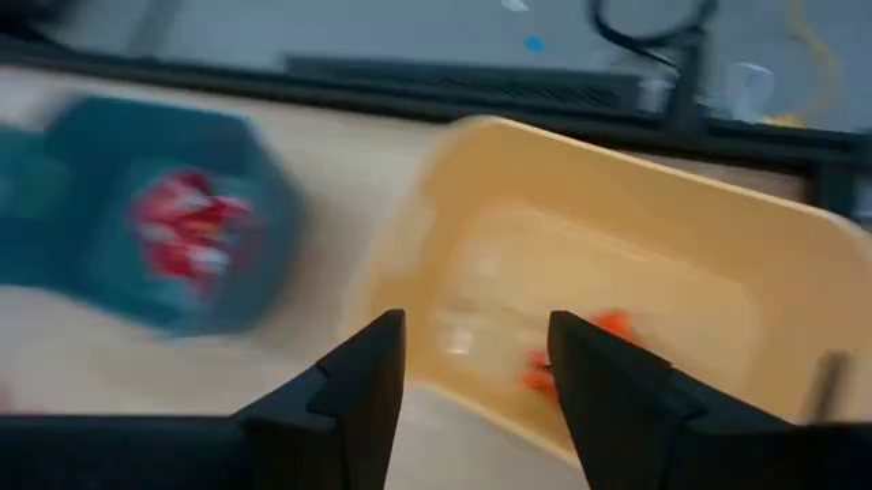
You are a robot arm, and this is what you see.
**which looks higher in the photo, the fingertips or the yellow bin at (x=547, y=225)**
The yellow bin at (x=547, y=225) is higher in the photo.

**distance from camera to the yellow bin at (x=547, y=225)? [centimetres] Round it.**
Its depth is about 28 centimetres.

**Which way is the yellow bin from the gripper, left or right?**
right

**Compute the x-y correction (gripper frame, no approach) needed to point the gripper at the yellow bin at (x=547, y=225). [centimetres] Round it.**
Shift 6 centimetres to the right and 3 centimetres down.

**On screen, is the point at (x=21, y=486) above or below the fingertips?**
In the picture, the point at (x=21, y=486) is below the fingertips.

